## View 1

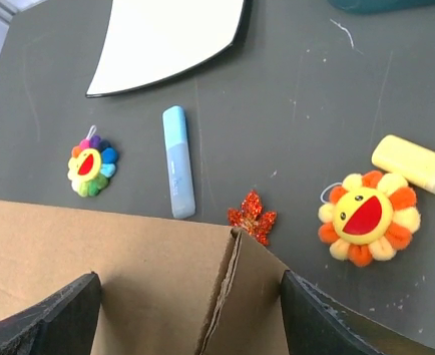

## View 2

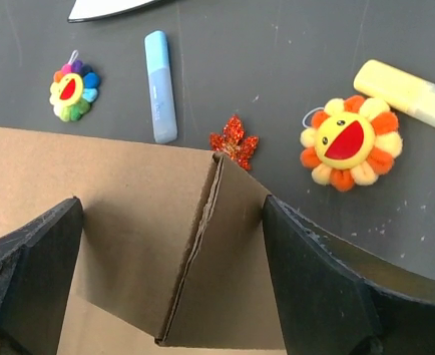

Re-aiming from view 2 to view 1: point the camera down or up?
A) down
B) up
B
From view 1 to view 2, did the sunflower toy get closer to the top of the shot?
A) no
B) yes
B
